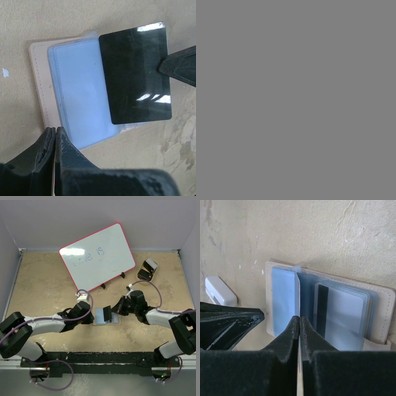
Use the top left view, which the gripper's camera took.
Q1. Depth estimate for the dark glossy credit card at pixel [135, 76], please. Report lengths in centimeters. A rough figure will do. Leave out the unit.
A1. 17

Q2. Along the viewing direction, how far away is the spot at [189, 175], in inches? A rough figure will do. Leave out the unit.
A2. 12

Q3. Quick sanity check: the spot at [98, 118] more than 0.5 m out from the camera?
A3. no

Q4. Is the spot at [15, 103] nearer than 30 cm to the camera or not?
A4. yes

